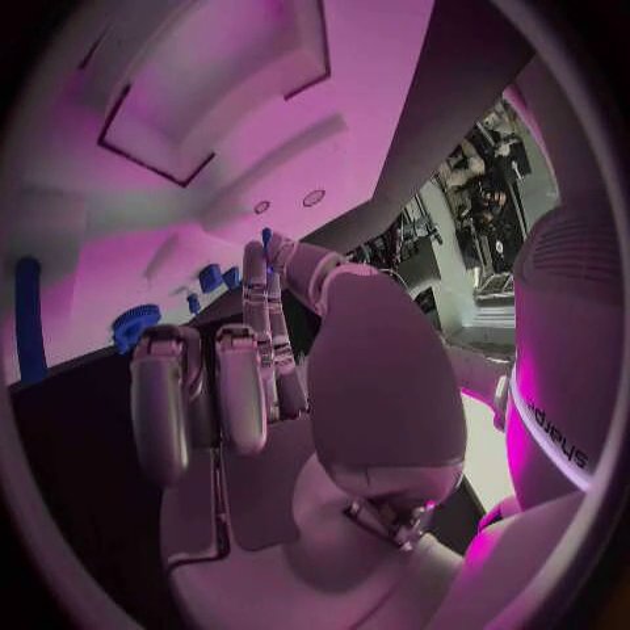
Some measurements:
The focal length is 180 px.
Weighing the spot at (284, 201) against the spot at (206, 282) for camera distance, the nearer is the spot at (284, 201).
The spot at (239, 183) lies at a distance from the spot at (159, 268) of about 93 millimetres.
The spot at (168, 231) lies at roughly 90 millimetres from the camera.
Checking the spot at (238, 247) against the spot at (239, 183), the farther from the camera turns out to be the spot at (238, 247).
